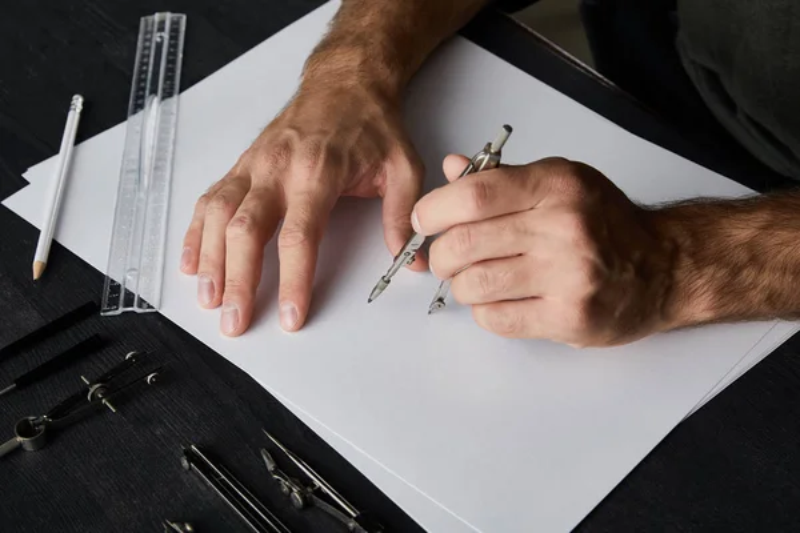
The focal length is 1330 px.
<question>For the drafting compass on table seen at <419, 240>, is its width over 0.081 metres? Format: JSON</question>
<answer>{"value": false}</answer>
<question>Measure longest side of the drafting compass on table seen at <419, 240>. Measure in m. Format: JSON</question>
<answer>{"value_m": 0.142}</answer>
